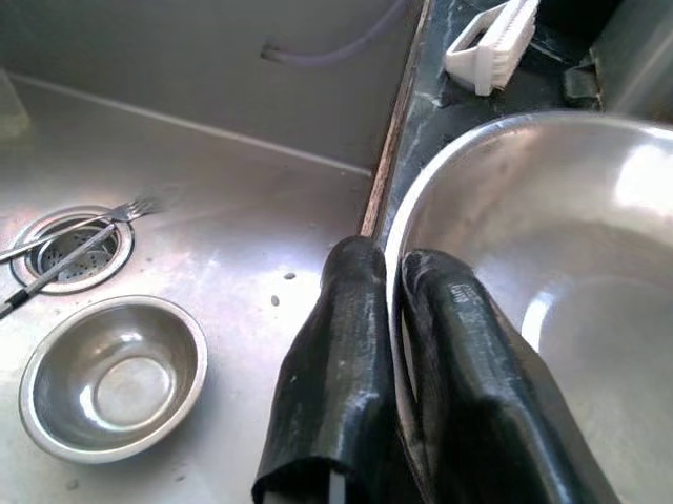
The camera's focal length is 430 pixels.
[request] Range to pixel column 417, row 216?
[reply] around 12 centimetres
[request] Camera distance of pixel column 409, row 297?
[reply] around 8 centimetres
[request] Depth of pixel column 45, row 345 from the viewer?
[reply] around 31 centimetres
